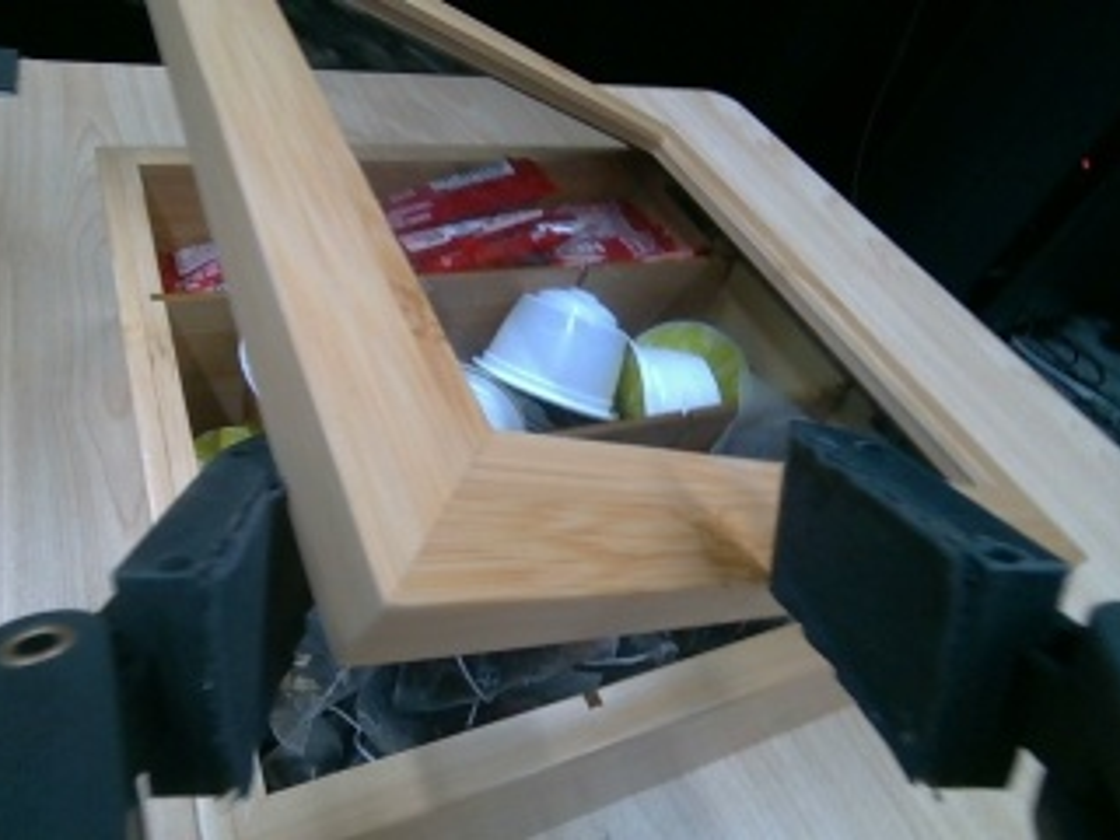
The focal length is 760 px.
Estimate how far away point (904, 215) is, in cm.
152.4
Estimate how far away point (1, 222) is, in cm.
32.4
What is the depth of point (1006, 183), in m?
1.378
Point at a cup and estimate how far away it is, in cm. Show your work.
Pixel: (554, 355)
Endpoints: (503, 323), (618, 366)
Apparent span = √((618 − 503)² + (366 − 323)²) = 123 px
True span ≈ 4.0 cm
Depth = focal length × true span / apparent span = 760 × 4.0 / 123 = 24.7 cm
